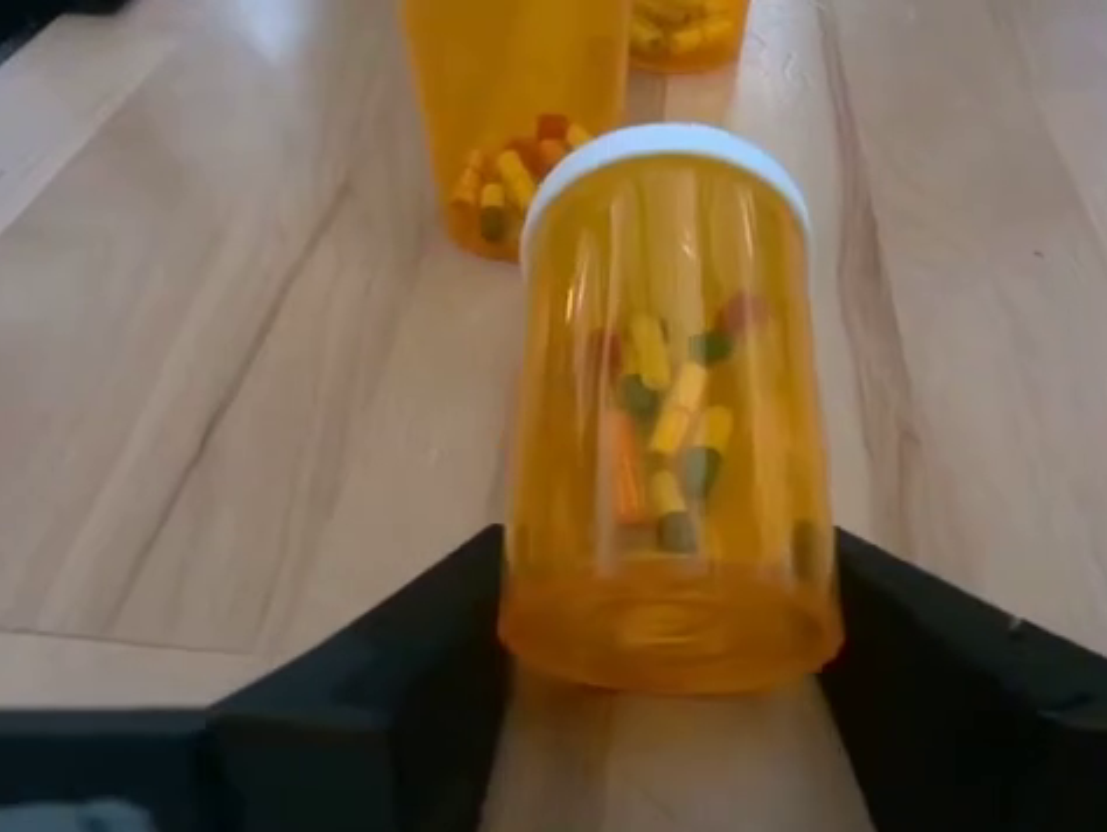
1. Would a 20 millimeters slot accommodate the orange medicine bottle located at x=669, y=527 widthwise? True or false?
false
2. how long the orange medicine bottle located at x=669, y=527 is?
76 millimeters
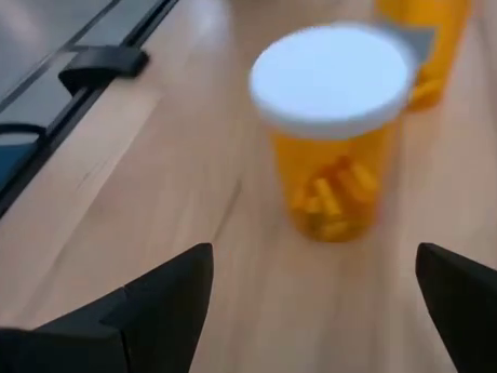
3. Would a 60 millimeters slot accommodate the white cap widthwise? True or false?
true
